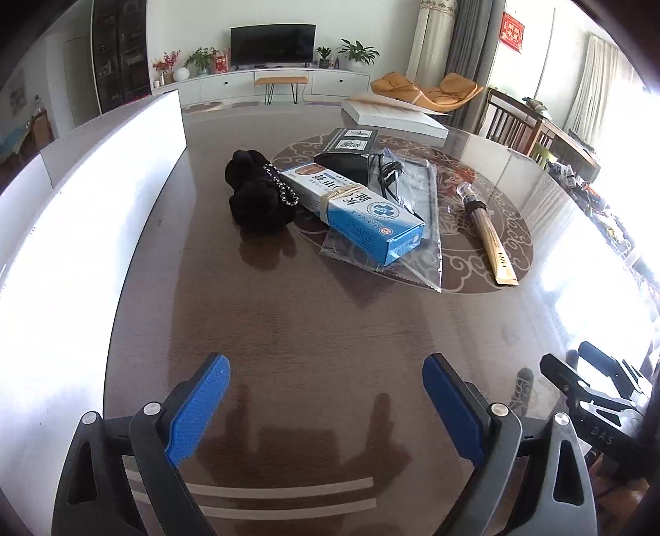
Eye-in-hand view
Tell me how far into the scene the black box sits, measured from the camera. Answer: I'd say 0.230 meters.
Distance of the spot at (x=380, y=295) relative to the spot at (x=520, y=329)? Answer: Just about 0.137 meters.
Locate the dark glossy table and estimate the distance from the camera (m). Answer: (x=288, y=330), 0.159 meters
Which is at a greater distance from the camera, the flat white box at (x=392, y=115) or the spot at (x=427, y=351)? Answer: The flat white box at (x=392, y=115) is farther.
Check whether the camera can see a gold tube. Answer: Yes.
